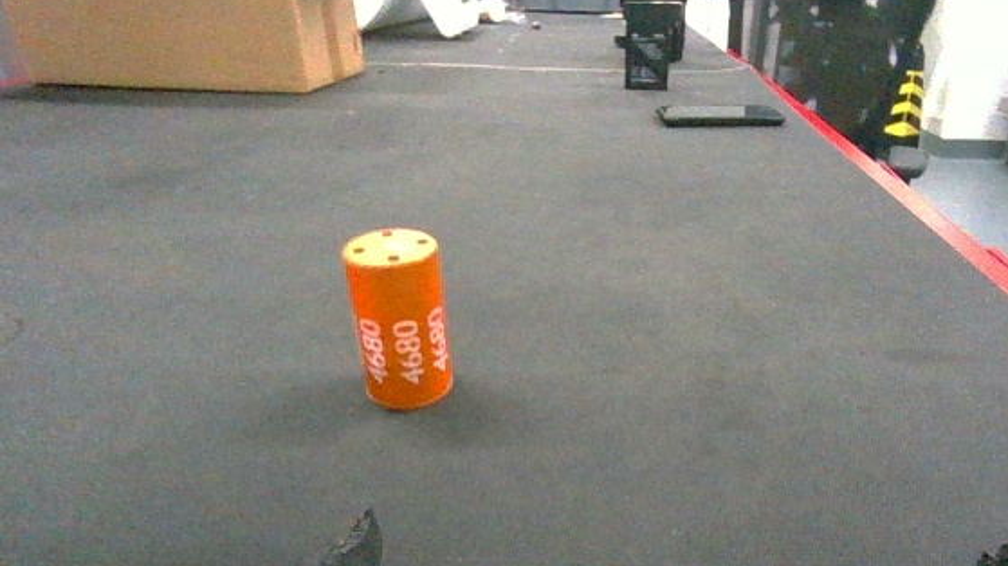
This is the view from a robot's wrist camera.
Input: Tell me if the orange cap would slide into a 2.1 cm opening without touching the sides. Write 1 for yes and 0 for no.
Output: 0
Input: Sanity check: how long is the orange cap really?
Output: 9.0 cm
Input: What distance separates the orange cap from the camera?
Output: 34.2 cm
